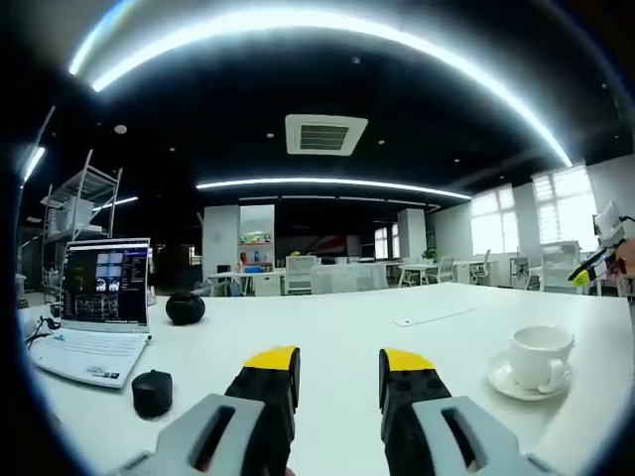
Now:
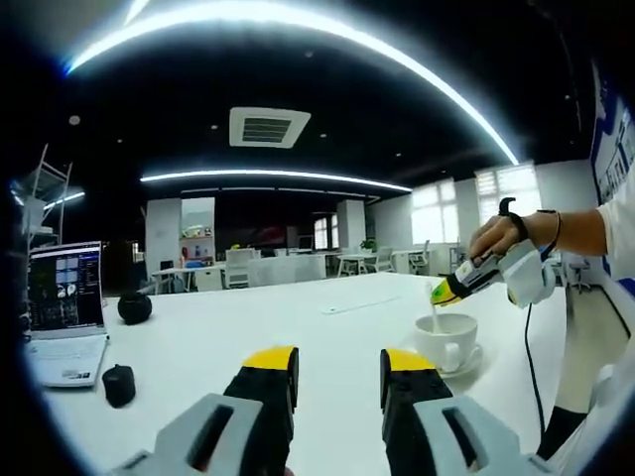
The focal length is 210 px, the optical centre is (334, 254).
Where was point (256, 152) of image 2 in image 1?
[314, 160]
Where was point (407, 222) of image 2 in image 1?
[467, 231]
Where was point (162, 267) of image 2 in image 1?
[219, 270]
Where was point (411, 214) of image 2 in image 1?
[471, 223]
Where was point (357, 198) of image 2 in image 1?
[418, 207]
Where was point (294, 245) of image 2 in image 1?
[354, 254]
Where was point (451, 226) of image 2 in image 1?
[511, 235]
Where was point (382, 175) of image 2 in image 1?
[441, 182]
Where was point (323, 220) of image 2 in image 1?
[384, 229]
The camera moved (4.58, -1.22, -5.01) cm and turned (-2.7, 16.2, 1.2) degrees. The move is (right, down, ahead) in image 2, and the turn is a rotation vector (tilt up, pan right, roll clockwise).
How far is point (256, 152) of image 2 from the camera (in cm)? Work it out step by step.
In image 1: (314, 160)
Lens distortion: too large to triangulate
Depth by eye ≈ 295.6 cm
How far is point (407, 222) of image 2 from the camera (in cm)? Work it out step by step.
In image 1: (467, 231)
Lens distortion: too large to triangulate
Depth by eye ≈ 593.6 cm
